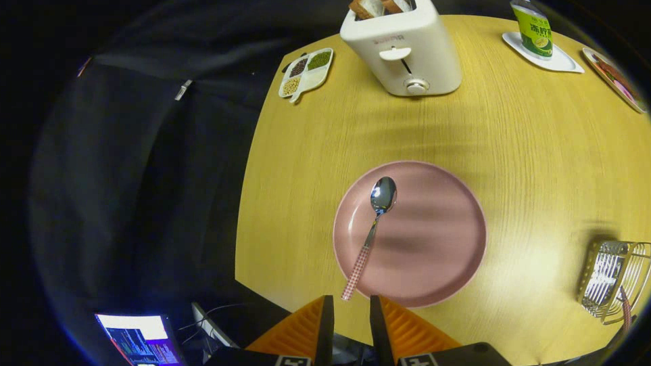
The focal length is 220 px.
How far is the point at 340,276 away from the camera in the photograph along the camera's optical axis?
1.066 ft

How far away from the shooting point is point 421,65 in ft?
0.76

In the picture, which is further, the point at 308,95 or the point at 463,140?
the point at 308,95

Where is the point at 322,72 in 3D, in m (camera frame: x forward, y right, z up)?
(0.471, -0.017, 0.307)

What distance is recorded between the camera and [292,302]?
1.243ft

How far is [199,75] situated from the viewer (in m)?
0.76

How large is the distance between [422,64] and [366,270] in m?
0.34

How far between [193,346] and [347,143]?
1254 mm

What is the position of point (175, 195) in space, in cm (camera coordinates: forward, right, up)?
(81.3, -66.2, -3.1)

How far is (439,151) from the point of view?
276 mm

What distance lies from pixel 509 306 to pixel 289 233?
1.303 feet

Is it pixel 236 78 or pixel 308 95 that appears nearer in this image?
pixel 308 95

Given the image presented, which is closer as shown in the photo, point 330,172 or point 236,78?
point 330,172

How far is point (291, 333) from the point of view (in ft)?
0.27

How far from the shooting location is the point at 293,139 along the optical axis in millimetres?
477

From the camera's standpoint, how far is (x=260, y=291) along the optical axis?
0.45m

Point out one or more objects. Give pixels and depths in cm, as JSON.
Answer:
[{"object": "pink plate", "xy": [441, 260], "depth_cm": 23.2}, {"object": "spoon", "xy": [372, 232], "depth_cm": 29.7}]

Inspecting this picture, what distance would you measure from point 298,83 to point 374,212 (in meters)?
0.43
